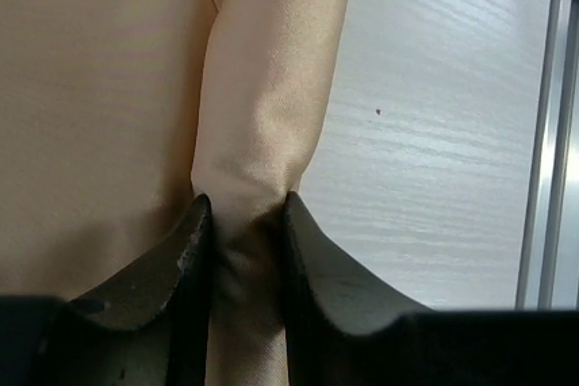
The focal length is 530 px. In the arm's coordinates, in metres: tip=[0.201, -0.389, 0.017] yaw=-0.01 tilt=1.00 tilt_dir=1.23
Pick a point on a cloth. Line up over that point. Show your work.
Cloth: pixel (77, 11)
Spot straight below the gripper: (243, 205)
Error right in the image ≈ -0.044 m
Error up in the image ≈ 0.053 m
Image right, in the arm's axes = (cos(yaw), sin(yaw)) = (cos(-0.01), sin(-0.01)) = (1.000, -0.010)
Image up, in the arm's axes = (-sin(yaw), cos(yaw)) = (0.010, 1.000)
Move = error right × image right + error up × image up = -0.044 × (1.000, -0.010) + 0.053 × (0.010, 1.000) = (-0.043, 0.053) m
Target = tip + move = (0.201, -0.389) + (-0.043, 0.053) = (0.158, -0.336) m
Distance to move = √((-0.043)² + 0.053²) = 0.068 m
Lined up before moving (within 0.02 m)? 0.068 ≥ 0.02, so no
